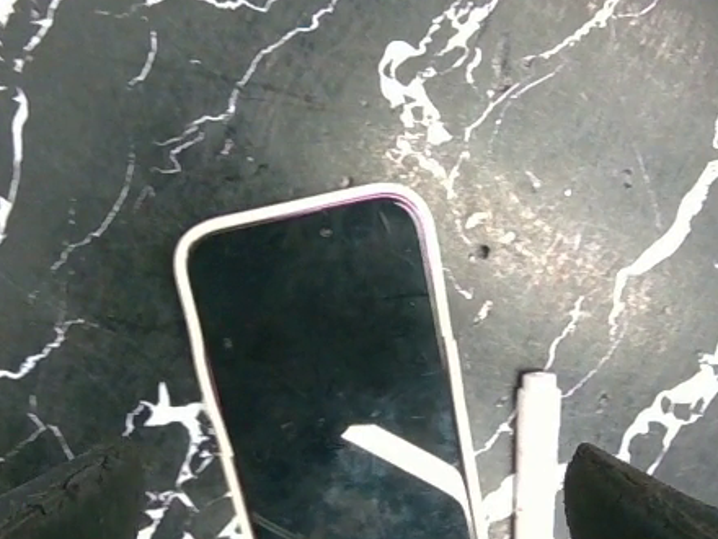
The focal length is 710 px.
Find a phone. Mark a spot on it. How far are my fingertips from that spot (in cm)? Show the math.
Where the fingertips would meet: at (351, 458), depth ≈ 14.9 cm
Phone: at (310, 273), depth ≈ 20.4 cm
Forward = object depth − fingertip depth = 20.4 − 14.9 = 5.5 cm
Right of the fingertips ≈ -1.3 cm
Down from the fingertips ≈ -4.7 cm
Distance = √(forward² + right² + down²) = √(5.5² + (-1.3)² + (-4.7)²) = 7.4 cm
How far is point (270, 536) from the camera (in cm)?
22.3
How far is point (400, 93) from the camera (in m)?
0.20
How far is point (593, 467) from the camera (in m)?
0.13
